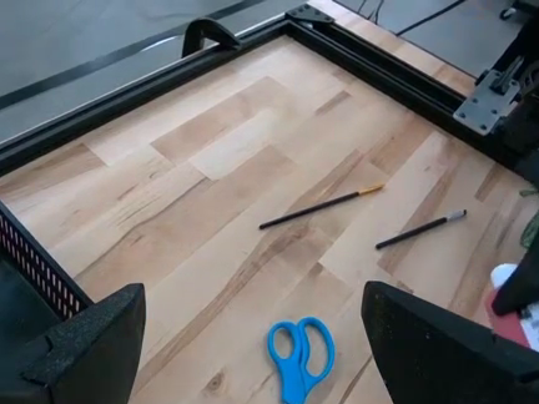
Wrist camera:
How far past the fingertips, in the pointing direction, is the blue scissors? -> 0.156 m.
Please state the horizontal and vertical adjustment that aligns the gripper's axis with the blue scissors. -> 0.052 m right, 0.162 m down.
